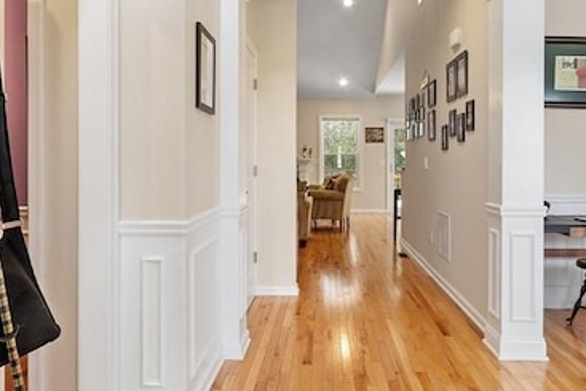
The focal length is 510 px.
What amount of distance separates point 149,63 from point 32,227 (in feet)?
2.83

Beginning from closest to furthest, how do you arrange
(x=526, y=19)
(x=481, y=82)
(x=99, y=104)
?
(x=99, y=104), (x=526, y=19), (x=481, y=82)

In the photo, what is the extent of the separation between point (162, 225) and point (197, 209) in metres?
0.27

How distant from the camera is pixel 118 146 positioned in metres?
2.20

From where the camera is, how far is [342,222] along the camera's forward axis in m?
8.80

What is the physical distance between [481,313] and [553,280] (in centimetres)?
97

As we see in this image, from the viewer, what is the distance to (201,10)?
2.50 metres

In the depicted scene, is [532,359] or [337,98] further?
[337,98]

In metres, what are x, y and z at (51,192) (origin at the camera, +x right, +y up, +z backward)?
(-1.03, 0.02, -2.28)

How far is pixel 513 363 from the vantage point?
284 cm

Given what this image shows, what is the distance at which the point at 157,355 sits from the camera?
2.26m

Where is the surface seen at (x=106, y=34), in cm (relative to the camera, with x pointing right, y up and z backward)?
(-77, 67, -213)

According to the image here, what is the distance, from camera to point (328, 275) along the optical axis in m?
5.19

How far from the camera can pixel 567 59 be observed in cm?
374

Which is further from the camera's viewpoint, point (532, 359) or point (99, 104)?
point (532, 359)

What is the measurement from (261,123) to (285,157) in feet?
1.18

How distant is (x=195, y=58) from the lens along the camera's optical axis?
92.7 inches

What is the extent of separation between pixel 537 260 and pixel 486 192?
557mm

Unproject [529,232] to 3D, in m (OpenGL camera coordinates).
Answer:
(1.37, -0.21, -2.87)

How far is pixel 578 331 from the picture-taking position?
3359mm

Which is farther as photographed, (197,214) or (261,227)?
(261,227)

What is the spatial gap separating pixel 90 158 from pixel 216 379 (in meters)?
1.33

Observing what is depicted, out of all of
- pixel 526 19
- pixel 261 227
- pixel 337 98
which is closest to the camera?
pixel 526 19
